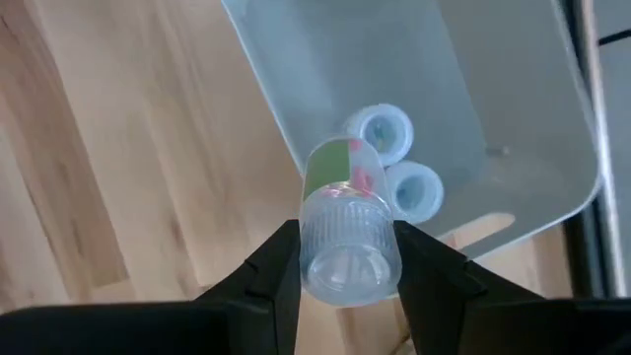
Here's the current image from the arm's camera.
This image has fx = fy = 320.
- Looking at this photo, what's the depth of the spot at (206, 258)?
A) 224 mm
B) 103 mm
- A
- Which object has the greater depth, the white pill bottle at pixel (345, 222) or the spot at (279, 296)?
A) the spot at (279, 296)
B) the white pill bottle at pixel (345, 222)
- B
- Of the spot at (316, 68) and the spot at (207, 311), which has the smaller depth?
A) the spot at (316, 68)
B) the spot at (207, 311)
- B
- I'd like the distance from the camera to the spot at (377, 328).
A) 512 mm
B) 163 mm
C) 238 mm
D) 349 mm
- C
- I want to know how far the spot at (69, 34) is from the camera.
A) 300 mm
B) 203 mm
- B
